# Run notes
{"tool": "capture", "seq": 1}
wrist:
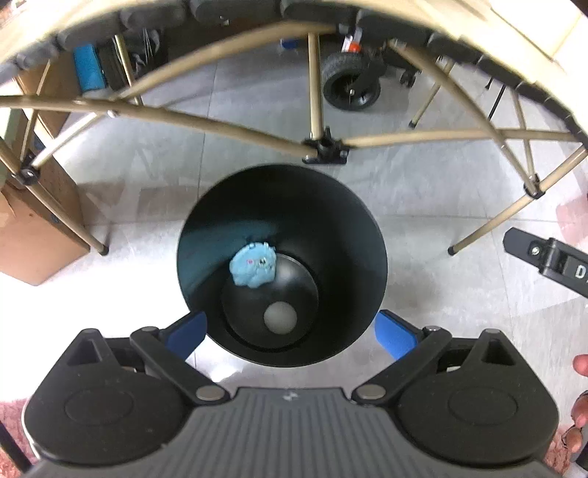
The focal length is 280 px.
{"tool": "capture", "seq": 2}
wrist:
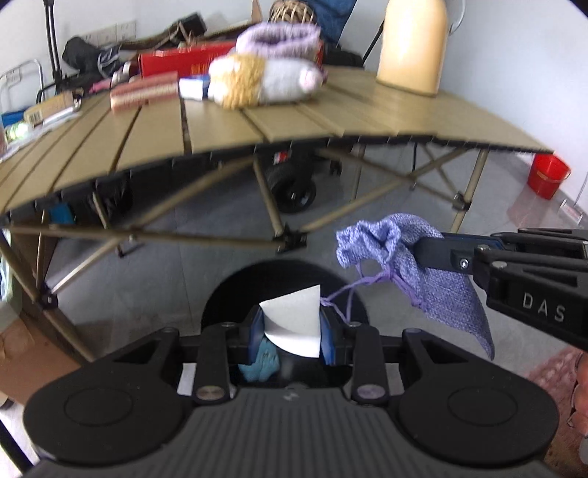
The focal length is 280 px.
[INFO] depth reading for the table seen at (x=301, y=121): 9.2 in
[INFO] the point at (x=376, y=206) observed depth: 40.0 in
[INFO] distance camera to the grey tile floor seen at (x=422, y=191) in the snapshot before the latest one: 26.4 in
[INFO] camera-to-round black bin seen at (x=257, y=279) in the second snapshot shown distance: 16.6 in
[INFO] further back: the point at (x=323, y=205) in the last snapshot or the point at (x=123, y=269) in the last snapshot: The point at (x=323, y=205) in the last snapshot
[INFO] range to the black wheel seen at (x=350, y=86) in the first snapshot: 25.4 in
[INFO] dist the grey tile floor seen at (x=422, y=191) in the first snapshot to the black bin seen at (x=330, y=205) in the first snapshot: 17.8 in
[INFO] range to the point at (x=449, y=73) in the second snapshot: 71.4 in
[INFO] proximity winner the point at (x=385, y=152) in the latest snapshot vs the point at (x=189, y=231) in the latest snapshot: The point at (x=189, y=231) in the latest snapshot
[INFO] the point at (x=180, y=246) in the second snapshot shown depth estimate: 32.1 in
